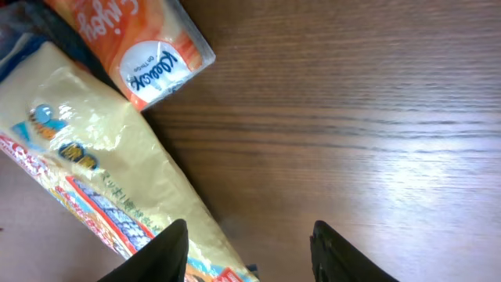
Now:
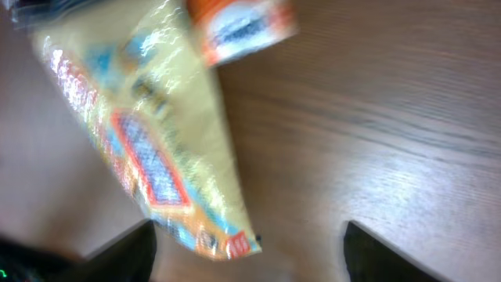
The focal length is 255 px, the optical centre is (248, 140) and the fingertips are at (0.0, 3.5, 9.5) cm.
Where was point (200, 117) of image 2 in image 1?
[144, 165]
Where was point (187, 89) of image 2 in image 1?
[120, 141]
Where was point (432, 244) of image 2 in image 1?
[445, 241]
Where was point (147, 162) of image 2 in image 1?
[115, 216]
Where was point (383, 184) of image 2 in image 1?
[370, 188]
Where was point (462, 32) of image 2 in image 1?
[404, 12]
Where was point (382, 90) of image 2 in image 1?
[333, 92]
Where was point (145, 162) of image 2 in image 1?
[113, 216]
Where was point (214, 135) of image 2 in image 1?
[165, 180]
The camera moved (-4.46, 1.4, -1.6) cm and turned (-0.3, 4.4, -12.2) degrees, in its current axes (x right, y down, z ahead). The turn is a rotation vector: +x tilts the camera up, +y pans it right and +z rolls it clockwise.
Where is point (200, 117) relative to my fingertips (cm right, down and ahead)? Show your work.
Match in image 1: (144, 165)
Lens distortion: small
Corrected for the turn = (144, 165) rotated by (0.3, -4.4, 12.2) degrees = (118, 139)
Shift in x = 118 − 200 = -82 px
Pixels from centre = 118 − 248 = -130 px
Depth = (focal length × move right − pixels from centre × move ahead) ÷ shift = (255 × (-4.46) − (-130) × (-1.6)) ÷ (-82) = (-1137.3 − 208) ÷ (-82) = -1345.3 ÷ (-82) = 16.4 cm
Right of the camera = (x − centre x) × depth ÷ focal length = (200 − 248) × 16.4 ÷ 255 = -3.1 cm
Down from the camera = (y − centre y) × depth ÷ focal length = (117 − 140) × 16.4 ÷ 255 = -1.5 cm
From the fingertips = (right, down, depth) − fingertips = (-3.1, -1.5, 16.4) − (0.0, 3.5, 9.5) = (-3.1, -5.0, 6.9) cm
Would the fingertips close on that exact spot? no
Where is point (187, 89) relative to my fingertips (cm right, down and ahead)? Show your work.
Match in image 1: (120, 141)
Lens distortion: small
Corrected for the turn = (120, 141) rotated by (0.3, -4.4, 12.2) degrees = (98, 109)
Shift in x = 98 − 187 = -89 px
Pixels from centre = 98 − 248 = -150 px
Depth = (focal length × move right − pixels from centre × move ahead) ÷ shift = (255 × (-4.46) − (-150) × (-1.6)) ÷ (-89) = (-1137.3 − 240) ÷ (-89) = -1377.3 ÷ (-89) = 15.5 cm
Right of the camera = (x − centre x) × depth ÷ focal length = (187 − 248) × 15.5 ÷ 255 = -3.7 cm
Down from the camera = (y − centre y) × depth ÷ focal length = (89 − 140) × 15.5 ÷ 255 = -3.1 cm
From the fingertips = (right, down, depth) − fingertips = (-3.7, -3.1, 15.5) − (0.0, 3.5, 9.5) = (-3.7, -6.6, 6.0) cm
Would the fingertips close on that exact spot? no
